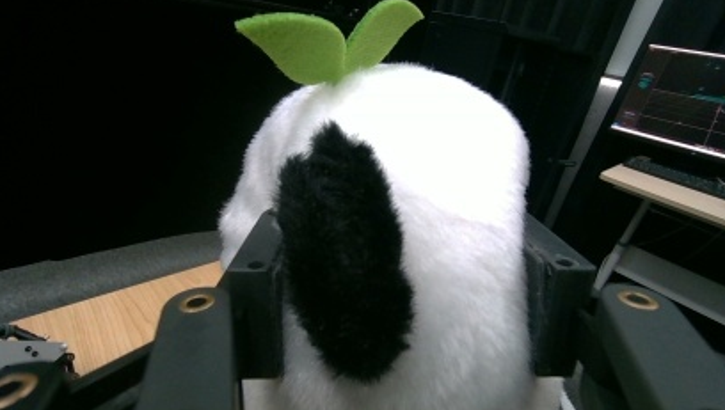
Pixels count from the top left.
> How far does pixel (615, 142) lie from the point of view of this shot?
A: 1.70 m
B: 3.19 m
A: 1.70 m
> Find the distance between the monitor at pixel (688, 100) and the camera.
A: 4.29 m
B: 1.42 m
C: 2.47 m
B: 1.42 m
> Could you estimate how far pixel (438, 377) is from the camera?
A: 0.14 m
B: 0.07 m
B: 0.07 m
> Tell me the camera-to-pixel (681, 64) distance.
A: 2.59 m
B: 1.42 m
B: 1.42 m
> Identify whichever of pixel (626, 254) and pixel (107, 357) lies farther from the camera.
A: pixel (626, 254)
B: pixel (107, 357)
A: pixel (626, 254)
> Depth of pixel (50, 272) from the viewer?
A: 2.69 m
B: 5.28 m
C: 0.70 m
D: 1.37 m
D: 1.37 m
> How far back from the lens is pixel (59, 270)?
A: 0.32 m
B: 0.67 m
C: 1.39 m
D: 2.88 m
C: 1.39 m
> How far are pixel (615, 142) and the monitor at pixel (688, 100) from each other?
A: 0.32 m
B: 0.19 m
A: 0.32 m
